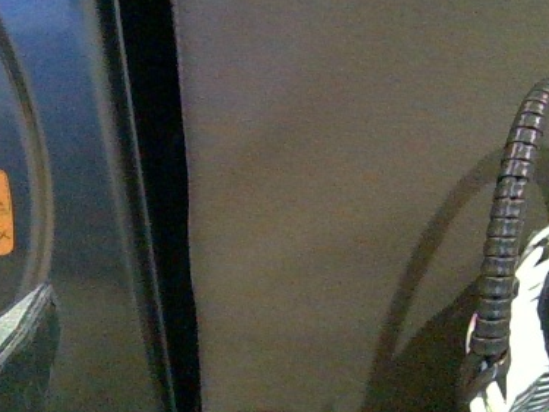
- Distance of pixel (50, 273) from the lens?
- 14.2 inches
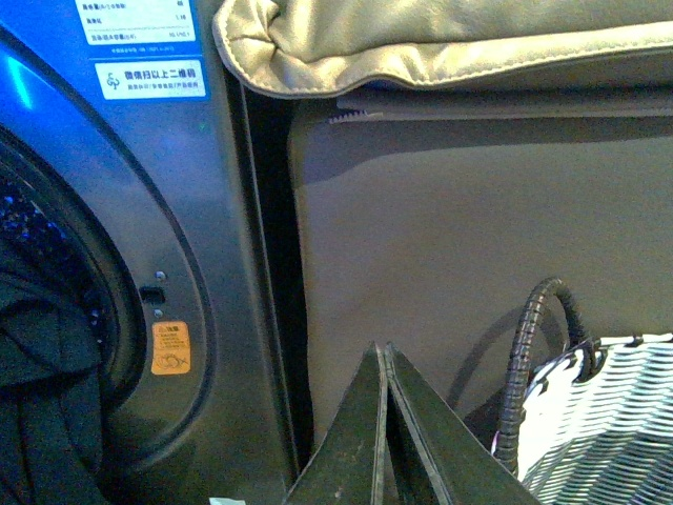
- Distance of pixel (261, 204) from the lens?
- 12.2 inches
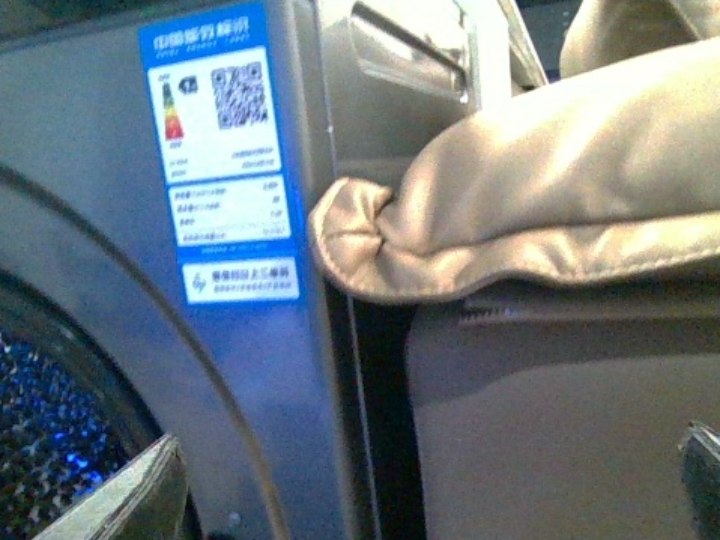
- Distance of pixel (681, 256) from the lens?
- 8.9 inches
